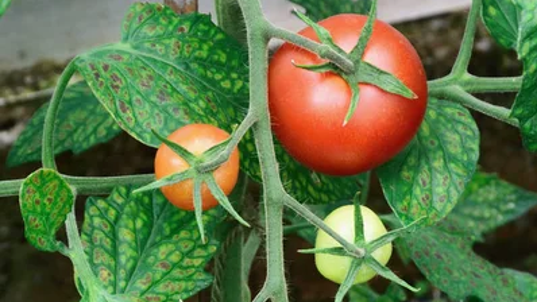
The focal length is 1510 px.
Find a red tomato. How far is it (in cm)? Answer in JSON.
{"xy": [331, 100], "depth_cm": 50.7}
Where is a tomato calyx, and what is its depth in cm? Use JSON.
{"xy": [356, 64], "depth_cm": 50.1}
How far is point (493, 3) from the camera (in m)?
0.607
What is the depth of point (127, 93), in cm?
52.2
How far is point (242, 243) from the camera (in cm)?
59.9
